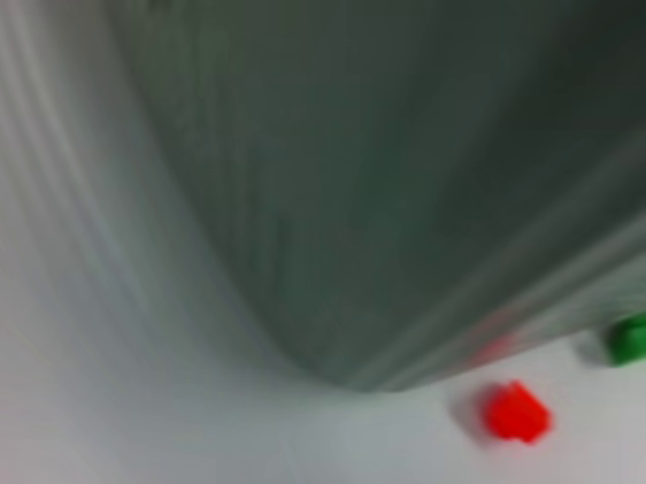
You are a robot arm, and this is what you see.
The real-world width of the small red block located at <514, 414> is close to 2 centimeters.
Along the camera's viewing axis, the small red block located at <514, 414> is 21 centimeters out.
